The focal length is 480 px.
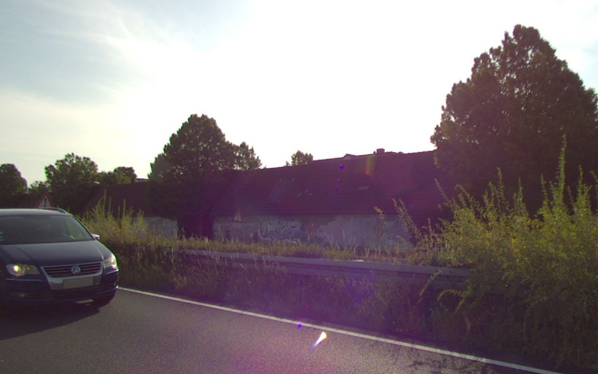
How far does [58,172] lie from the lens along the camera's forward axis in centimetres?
6692

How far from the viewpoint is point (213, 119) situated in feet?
154

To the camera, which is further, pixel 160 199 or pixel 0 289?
pixel 160 199

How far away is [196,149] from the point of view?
43.0 meters

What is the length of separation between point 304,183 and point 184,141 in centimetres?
1264

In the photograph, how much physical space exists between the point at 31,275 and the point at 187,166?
1350 inches

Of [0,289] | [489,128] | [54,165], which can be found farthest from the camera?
[54,165]

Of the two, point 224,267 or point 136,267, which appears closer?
point 224,267

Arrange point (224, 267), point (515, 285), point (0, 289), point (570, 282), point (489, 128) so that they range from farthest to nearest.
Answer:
point (489, 128) > point (224, 267) > point (0, 289) > point (515, 285) > point (570, 282)

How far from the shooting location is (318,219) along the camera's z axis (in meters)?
34.1

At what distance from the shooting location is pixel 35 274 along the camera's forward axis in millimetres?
8816

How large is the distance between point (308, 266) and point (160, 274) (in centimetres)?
378

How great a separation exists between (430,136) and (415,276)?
20667mm

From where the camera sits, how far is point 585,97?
2230cm

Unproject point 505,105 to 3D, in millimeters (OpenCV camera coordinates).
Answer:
(9509, -3650, 21680)

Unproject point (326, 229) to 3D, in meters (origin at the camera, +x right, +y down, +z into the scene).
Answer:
(1.98, 2.90, 33.50)

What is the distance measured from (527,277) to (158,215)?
4222cm

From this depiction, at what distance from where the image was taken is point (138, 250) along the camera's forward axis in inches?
488

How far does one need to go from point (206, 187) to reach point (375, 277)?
3721cm

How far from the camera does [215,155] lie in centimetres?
4405

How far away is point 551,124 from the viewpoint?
1992cm

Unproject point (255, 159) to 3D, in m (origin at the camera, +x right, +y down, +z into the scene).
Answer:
(-4.47, -2.81, 50.45)
